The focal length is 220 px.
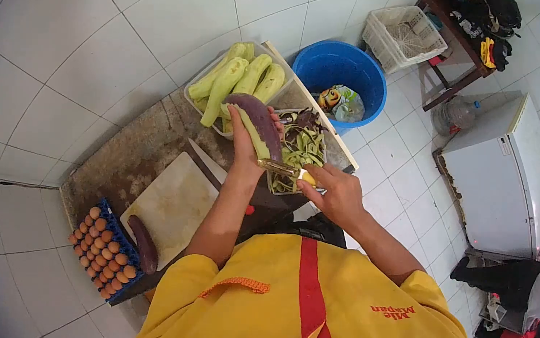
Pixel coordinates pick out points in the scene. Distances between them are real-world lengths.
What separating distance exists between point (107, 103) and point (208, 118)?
1.254ft

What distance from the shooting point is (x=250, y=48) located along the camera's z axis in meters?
0.61

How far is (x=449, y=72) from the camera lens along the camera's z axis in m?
1.18

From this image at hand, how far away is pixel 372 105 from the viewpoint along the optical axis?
42.45 inches

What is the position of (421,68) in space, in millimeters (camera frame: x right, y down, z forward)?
(1287, -842, 1422)

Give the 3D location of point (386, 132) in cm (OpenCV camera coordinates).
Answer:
(84.5, -26.0, 144.1)

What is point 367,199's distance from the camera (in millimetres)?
1399

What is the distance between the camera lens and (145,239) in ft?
1.88

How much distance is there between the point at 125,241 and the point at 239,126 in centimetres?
53.4

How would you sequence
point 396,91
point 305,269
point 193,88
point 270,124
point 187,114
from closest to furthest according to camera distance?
point 305,269
point 270,124
point 193,88
point 187,114
point 396,91

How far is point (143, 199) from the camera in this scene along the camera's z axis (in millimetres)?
617

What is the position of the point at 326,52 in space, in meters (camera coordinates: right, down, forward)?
(0.296, -0.610, 1.034)

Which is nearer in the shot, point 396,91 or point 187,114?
point 187,114

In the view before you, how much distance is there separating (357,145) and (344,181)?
117.3cm

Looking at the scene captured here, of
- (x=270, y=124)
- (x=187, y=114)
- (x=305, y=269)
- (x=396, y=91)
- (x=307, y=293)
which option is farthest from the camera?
(x=396, y=91)

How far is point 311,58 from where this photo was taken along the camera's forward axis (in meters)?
1.04

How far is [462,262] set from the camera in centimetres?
120.4

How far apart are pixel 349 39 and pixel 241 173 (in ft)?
3.78

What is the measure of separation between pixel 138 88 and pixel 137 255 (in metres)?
0.56

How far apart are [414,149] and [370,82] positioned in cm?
70.4

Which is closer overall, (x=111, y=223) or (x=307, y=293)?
(x=307, y=293)

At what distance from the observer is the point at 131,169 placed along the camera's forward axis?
0.64 metres

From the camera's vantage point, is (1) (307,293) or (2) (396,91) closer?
(1) (307,293)
